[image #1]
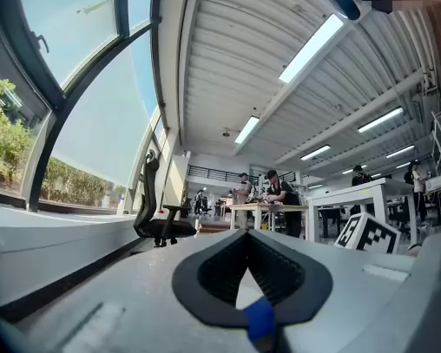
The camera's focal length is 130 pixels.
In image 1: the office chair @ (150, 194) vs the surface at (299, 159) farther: the surface at (299, 159)
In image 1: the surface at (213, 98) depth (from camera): 8.3 feet
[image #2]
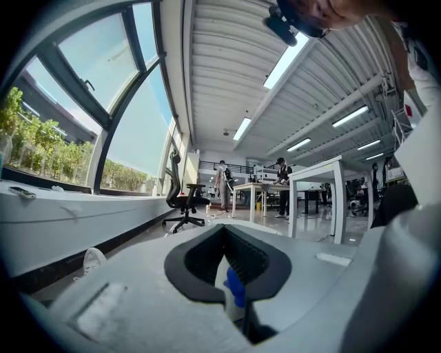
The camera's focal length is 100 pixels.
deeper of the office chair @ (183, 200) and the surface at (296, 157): the surface at (296, 157)
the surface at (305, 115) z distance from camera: 7.7 feet
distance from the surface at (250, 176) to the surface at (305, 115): 10.5 feet
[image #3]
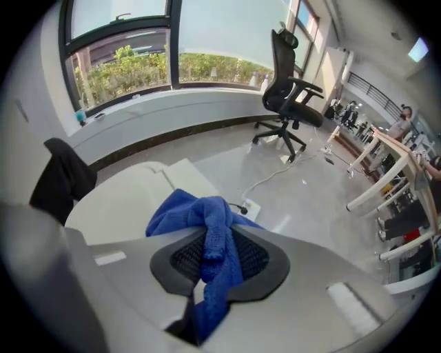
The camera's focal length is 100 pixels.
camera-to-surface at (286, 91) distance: 2.5 feet
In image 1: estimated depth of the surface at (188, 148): 14.9 feet
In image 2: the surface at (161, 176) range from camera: 7.0 feet
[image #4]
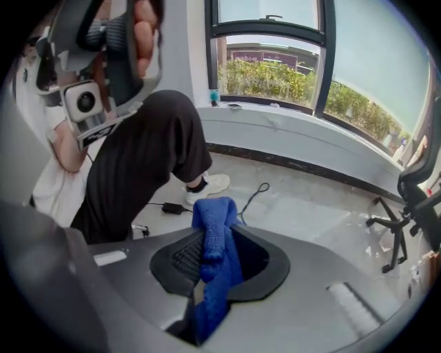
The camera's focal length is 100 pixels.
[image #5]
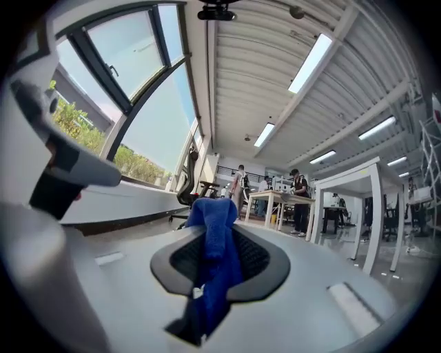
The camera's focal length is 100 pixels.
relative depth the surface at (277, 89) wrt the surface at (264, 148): -7.5 feet
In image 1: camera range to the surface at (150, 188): 3.9 feet
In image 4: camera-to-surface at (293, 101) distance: 2.2 feet
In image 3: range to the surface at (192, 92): 2.2 feet
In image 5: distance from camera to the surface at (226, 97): 7.3 feet
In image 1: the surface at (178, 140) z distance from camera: 12.3 feet
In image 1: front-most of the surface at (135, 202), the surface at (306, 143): the surface at (135, 202)
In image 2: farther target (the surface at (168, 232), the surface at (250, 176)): the surface at (250, 176)
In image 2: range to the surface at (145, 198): 3.9 feet
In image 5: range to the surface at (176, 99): 4.9 feet
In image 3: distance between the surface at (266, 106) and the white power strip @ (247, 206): 3.0 feet
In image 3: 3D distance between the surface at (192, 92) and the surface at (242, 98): 1.8 feet
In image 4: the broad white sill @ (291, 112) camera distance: 1.9 feet
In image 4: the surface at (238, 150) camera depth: 2.7 feet
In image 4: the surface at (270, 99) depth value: 2.3 feet
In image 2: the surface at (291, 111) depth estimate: 7.8 feet
